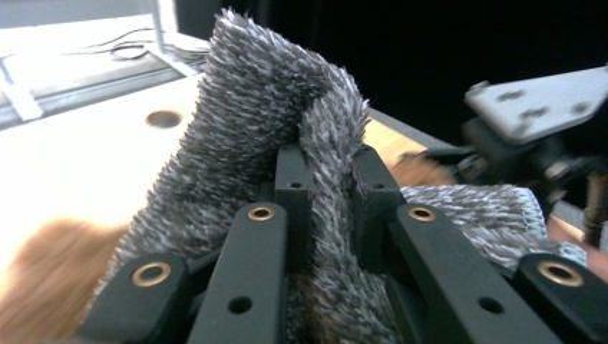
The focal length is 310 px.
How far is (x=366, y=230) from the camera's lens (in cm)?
8.4

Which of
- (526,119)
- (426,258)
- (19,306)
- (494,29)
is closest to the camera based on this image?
(426,258)

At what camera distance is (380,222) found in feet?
0.274

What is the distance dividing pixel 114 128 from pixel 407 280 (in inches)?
16.85

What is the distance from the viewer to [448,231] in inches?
2.71

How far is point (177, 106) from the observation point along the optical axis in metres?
0.453

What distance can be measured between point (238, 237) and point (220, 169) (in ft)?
0.146

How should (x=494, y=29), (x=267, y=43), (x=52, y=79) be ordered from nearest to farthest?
1. (x=267, y=43)
2. (x=494, y=29)
3. (x=52, y=79)

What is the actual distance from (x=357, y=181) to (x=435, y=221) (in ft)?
0.080

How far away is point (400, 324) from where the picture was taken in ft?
0.226

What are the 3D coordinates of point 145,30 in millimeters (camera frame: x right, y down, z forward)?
(-1059, -950, 2079)

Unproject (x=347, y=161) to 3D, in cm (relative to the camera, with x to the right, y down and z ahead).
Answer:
(1.4, -0.3, 9.9)

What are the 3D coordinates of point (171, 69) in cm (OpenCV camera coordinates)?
(-75.5, -58.8, 178.0)

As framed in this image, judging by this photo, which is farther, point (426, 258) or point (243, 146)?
point (243, 146)

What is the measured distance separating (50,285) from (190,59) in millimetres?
1900

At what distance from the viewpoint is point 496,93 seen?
0.203 metres

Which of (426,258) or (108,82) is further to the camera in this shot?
(108,82)

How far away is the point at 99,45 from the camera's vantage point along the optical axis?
1.836m

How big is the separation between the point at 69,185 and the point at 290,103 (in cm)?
32.1

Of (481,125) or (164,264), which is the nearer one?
(164,264)

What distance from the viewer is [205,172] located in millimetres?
106

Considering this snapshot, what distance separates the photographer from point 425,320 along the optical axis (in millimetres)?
64

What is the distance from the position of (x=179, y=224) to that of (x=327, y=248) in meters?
0.051
